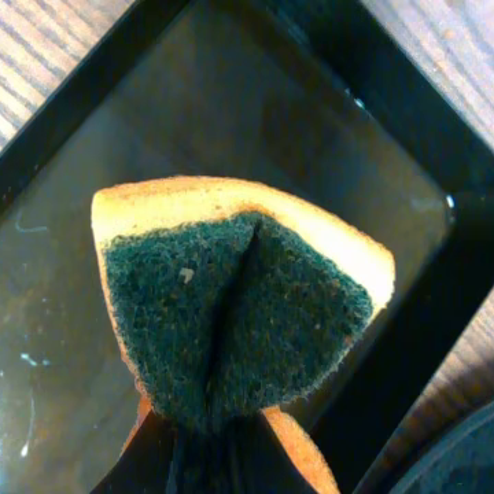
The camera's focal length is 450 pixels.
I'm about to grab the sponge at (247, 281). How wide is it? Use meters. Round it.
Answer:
About 0.05 m, judging by the image.
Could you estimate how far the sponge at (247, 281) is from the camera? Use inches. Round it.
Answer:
3 in or so.
